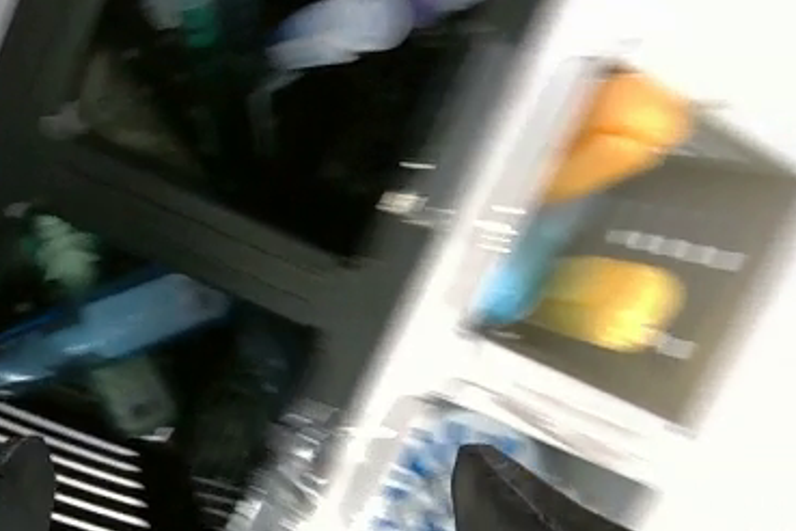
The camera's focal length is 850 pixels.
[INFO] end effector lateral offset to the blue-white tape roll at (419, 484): 5 cm right.
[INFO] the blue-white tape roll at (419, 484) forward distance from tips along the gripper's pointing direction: 6 cm.
